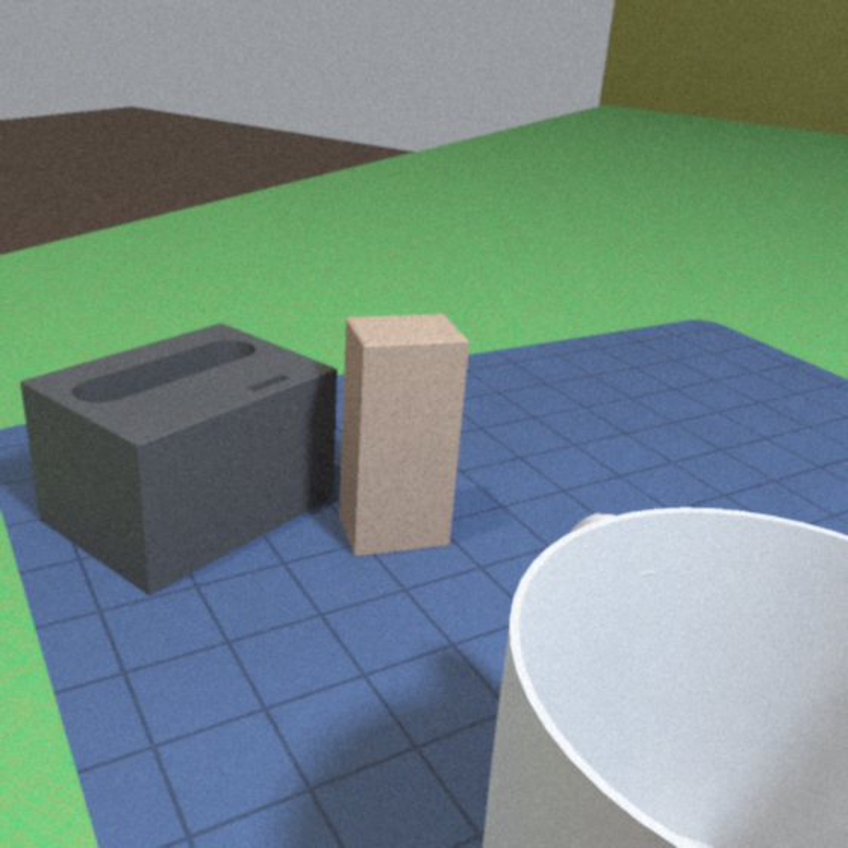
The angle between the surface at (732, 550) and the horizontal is 90°.
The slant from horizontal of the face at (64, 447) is 90°.
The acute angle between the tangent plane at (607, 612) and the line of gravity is 1°.
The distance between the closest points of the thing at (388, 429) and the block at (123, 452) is 1.3 cm.
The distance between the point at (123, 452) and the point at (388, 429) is 9.2 cm.
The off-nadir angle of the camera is 64°.
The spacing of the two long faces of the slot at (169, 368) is 2.1 cm.
